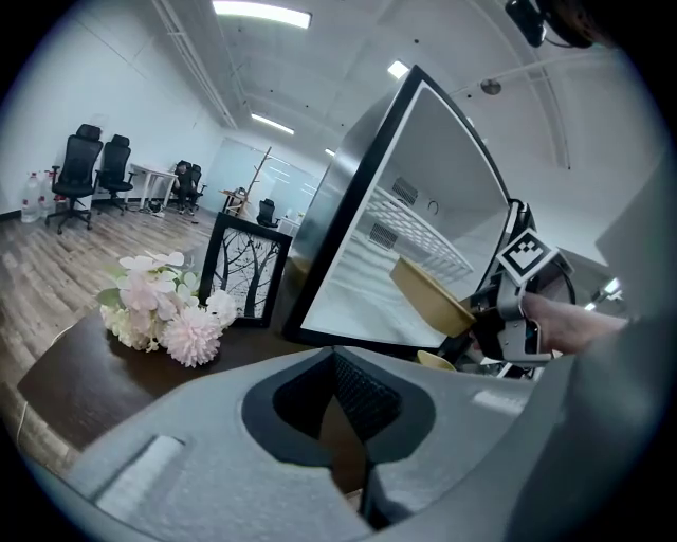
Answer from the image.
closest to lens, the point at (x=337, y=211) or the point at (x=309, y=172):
the point at (x=337, y=211)
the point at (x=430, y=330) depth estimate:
394 millimeters
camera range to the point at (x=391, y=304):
503 millimeters
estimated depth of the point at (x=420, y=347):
326 millimeters
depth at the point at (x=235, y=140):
3344 millimeters
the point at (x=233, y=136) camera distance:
3277 millimeters
